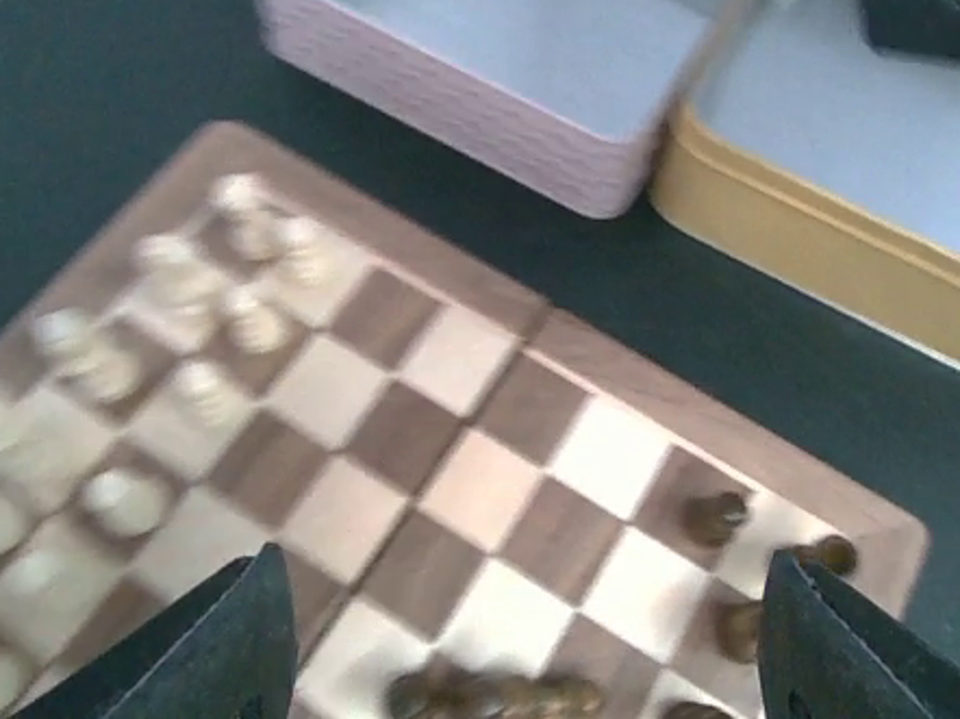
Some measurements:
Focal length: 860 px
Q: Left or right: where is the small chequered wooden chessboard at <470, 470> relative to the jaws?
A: left
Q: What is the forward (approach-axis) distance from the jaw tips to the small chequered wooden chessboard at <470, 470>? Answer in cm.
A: about 14.7 centimetres
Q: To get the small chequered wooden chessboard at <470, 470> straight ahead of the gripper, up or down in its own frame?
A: down
